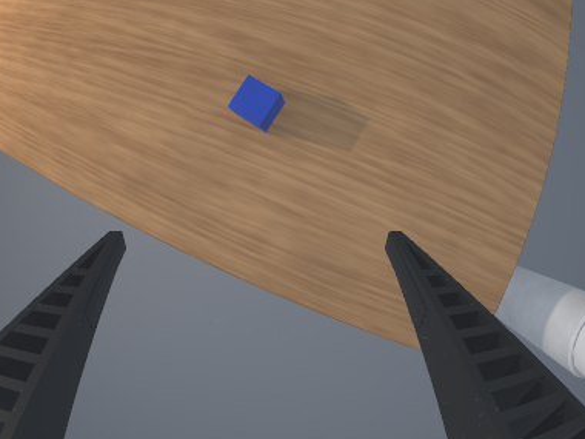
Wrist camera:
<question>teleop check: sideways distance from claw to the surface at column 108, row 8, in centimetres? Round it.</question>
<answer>left 18 centimetres</answer>
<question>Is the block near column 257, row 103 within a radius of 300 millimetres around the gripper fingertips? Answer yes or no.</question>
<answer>yes</answer>
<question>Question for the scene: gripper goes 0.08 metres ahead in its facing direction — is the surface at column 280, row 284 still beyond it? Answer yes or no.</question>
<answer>yes</answer>
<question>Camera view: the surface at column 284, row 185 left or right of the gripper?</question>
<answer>right</answer>
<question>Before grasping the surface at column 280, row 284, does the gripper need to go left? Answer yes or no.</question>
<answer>no</answer>
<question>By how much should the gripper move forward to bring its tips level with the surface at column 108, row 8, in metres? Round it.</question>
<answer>approx. 0.31 metres</answer>
